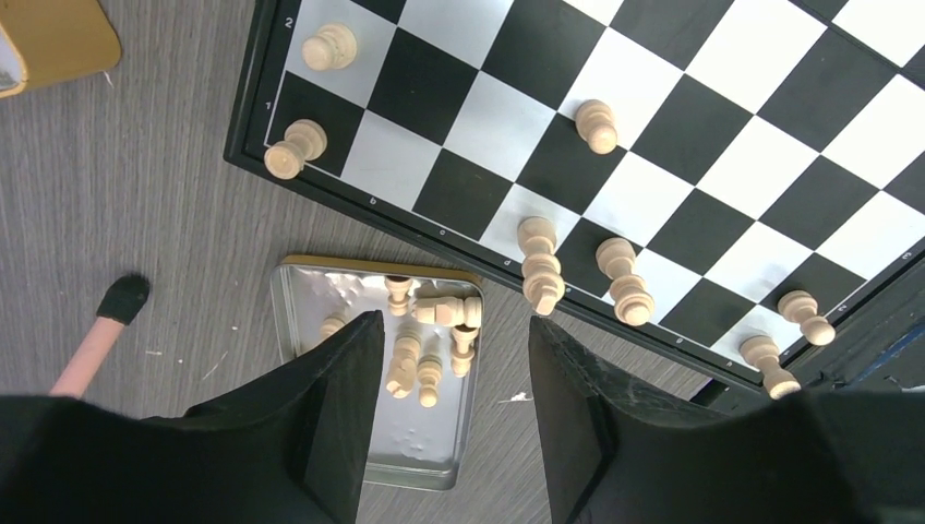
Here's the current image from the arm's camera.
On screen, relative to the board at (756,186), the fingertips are lower.
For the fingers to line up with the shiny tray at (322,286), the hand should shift 0.08 m left.
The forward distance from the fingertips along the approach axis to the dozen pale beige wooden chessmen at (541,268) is 0.04 m.
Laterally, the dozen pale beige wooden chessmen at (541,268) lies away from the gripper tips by 0.04 m right.
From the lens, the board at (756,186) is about 0.20 m away.
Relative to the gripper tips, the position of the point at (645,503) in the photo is lower.
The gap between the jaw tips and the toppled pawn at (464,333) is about 0.12 m.
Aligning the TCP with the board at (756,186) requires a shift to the right.
